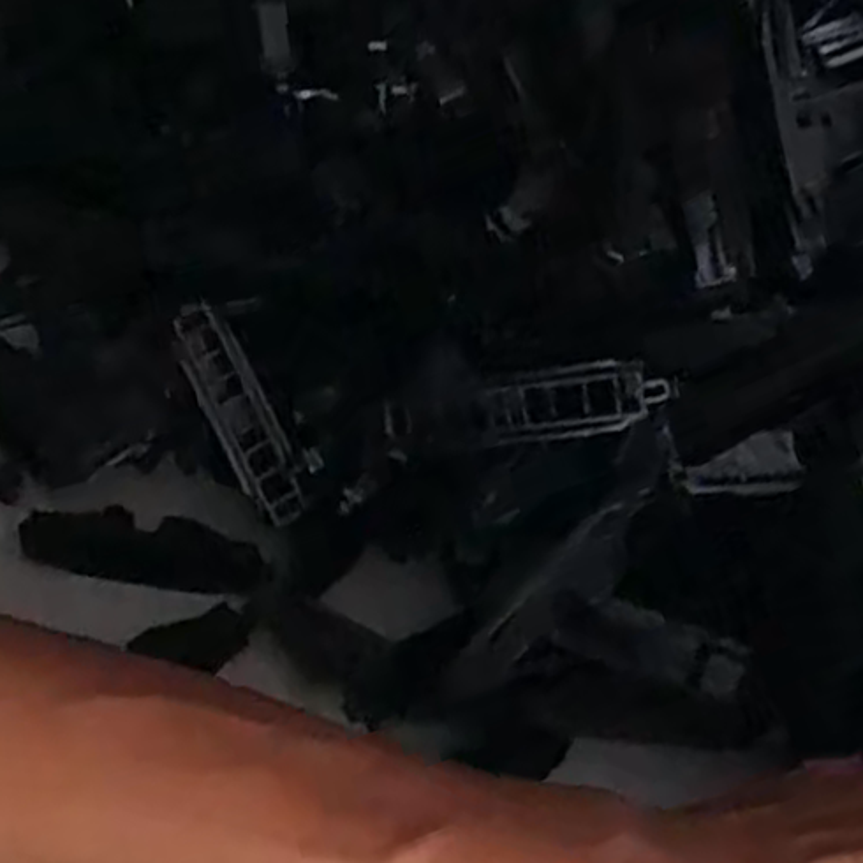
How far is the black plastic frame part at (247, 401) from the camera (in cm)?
39.4
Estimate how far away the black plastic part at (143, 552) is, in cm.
40.2
